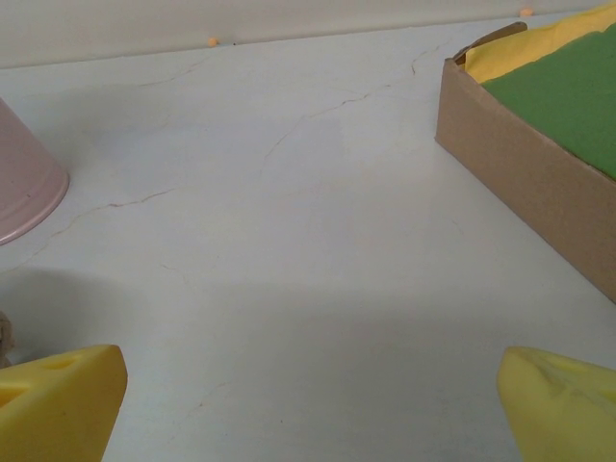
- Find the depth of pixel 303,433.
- 153 millimetres
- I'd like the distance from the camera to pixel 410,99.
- 284 millimetres
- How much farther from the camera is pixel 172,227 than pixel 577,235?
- 76 millimetres
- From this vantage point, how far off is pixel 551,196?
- 171 millimetres
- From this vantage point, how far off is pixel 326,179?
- 245 millimetres
